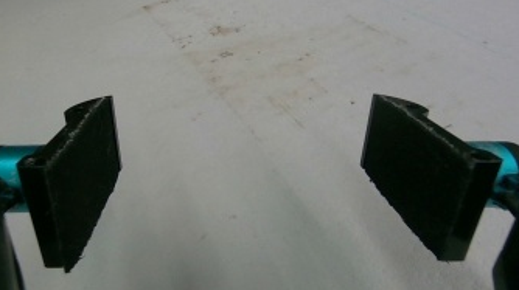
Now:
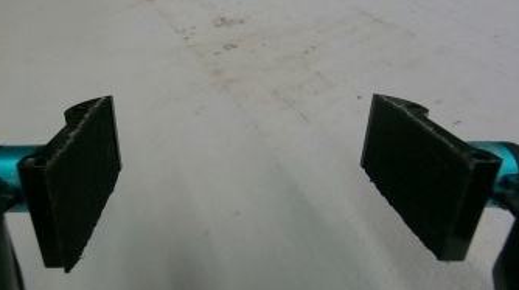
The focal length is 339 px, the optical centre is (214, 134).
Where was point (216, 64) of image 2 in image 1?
[213, 71]
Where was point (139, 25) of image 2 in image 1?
[136, 34]
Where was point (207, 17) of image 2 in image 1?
[203, 26]
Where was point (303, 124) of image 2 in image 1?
[298, 129]
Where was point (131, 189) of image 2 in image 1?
[129, 194]
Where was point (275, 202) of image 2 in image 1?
[271, 205]
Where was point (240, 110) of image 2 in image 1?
[236, 116]
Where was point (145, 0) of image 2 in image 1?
[142, 10]
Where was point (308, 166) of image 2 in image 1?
[303, 170]
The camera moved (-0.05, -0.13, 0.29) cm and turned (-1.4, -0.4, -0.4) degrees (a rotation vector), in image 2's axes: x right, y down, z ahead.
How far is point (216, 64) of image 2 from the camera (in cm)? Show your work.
In image 1: (213, 71)
Lens distortion: small
Without the rotation = (213, 71) rotated by (1.4, 0.4, 0.4) degrees = (216, 62)
Shift in y = 62 - 64 = -2 px, too small to triangulate
Estimated depth ≈ 20.1 cm
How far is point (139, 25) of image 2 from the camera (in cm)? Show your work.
In image 1: (136, 34)
Lens distortion: small
Without the rotation = (136, 34) rotated by (1.4, 0.4, 0.4) degrees = (139, 25)
Shift in x = 139 - 139 = 0 px, too small to triangulate
Estimated depth ≈ 24.0 cm
